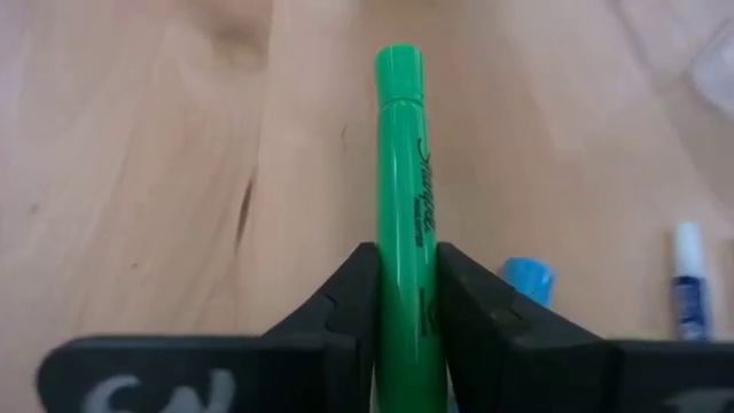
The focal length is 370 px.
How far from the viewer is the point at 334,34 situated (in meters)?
0.191

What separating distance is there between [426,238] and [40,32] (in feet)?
0.570

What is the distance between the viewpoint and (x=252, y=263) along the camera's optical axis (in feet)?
0.415

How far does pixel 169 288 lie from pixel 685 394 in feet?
0.406

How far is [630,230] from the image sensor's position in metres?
0.179

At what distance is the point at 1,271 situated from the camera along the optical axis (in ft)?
0.352

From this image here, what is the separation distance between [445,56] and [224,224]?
0.150 meters

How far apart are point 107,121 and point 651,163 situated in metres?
0.267

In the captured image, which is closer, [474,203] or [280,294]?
[280,294]

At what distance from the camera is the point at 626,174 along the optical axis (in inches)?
7.78

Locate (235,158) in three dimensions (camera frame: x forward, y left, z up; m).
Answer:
(0.144, 0.051, 0.019)

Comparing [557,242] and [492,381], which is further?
[557,242]

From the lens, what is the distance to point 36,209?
0.117 m

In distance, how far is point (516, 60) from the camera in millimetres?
222

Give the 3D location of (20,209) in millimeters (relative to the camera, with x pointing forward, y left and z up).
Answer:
(116, 110, -1)

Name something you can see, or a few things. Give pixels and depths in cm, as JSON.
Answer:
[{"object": "green marker", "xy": [404, 196], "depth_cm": 10.2}]

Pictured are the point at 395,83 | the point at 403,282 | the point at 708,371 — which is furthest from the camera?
the point at 395,83

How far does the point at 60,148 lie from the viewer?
128 mm
